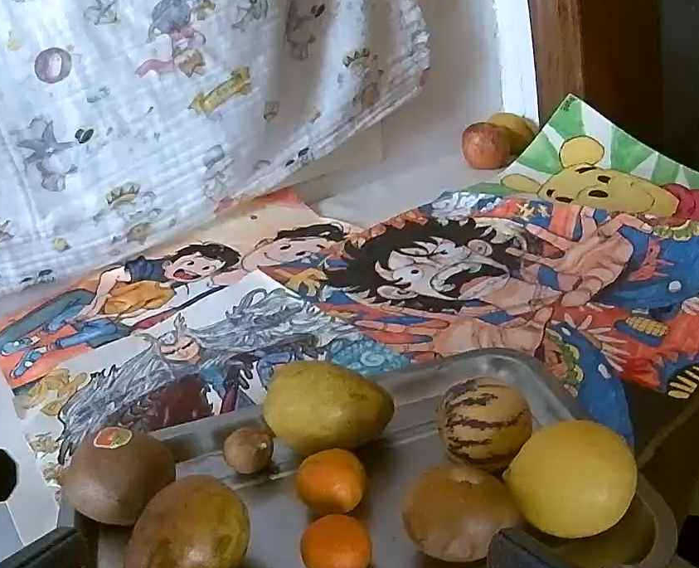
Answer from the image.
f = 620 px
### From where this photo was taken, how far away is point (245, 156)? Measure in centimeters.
Maybe 64.9cm.

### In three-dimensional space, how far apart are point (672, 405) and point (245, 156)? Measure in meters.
It comes to 0.481m.

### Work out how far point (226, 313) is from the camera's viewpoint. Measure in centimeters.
Maybe 51.9cm.

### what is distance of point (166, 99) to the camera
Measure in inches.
Around 22.7in.

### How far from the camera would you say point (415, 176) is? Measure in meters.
0.789m from the camera.

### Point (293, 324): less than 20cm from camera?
No.

